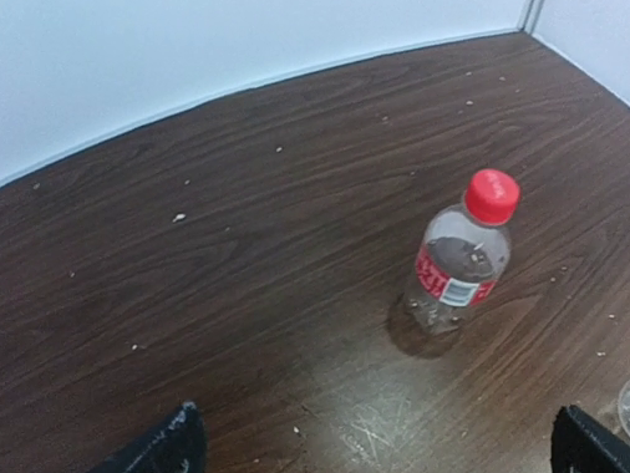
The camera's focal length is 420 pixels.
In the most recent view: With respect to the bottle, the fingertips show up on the left side of the frame.
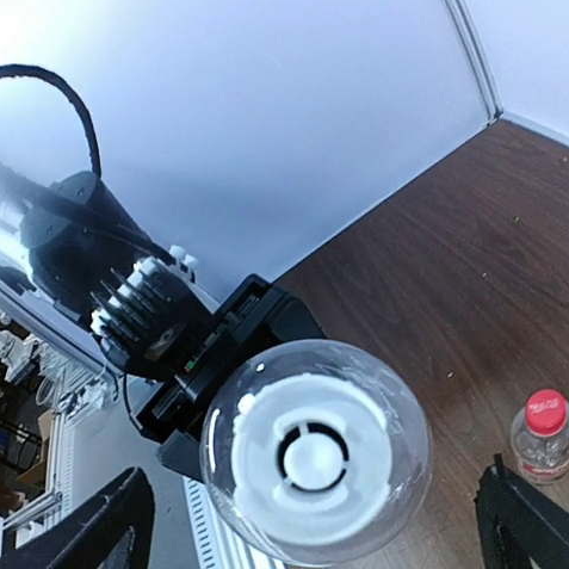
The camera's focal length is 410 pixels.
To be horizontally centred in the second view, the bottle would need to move left.
